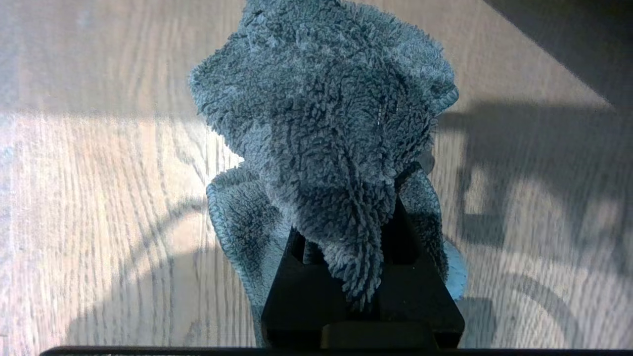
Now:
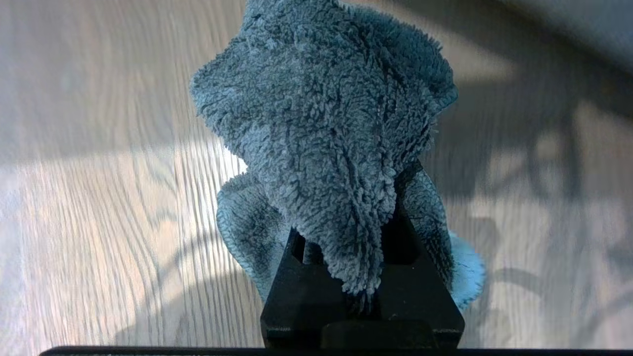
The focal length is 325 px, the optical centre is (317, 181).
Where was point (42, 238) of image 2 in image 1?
[37, 206]
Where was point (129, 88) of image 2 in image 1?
[162, 41]
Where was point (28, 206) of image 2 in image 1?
[24, 166]
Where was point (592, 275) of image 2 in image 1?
out of view
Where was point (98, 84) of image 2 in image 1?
[124, 29]
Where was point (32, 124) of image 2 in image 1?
[37, 67]
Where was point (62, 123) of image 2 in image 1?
[74, 71]
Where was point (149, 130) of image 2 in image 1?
[180, 97]
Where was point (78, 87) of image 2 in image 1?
[98, 30]
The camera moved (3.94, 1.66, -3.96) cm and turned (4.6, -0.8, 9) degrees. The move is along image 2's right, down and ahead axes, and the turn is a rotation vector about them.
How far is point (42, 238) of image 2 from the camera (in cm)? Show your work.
Same point in image 1: (37, 206)
Lens distortion: small
With the camera's turn undone = (37, 206) rotated by (-4.6, 0.8, -9) degrees = (50, 275)
Shift in y = 275 - 238 = 37 px
Pixels from centre = 275 - 181 = 94 px
Depth = (focal length * move down - pixels from centre * move ahead) / shift = (325 * 1.66 - 94 * (-3.96)) / 37 = (539.5 - (-372.24)) / 37 = 911.74 / 37 = 24.6 cm
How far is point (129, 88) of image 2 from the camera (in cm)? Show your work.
Same point in image 1: (162, 41)
Lens distortion: small
With the camera's turn undone = (162, 41) rotated by (-4.6, 0.8, -9) degrees = (154, 96)
Shift in x = 154 - 129 = 25 px
Pixels from centre = 154 - 317 = -163 px
Depth = (focal length * move right - pixels from centre * move ahead) / shift = (325 * 3.94 - (-163) * (-3.96)) / 25 = (1280.5 - 645.48) / 25 = 635.02 / 25 = 25.4 cm
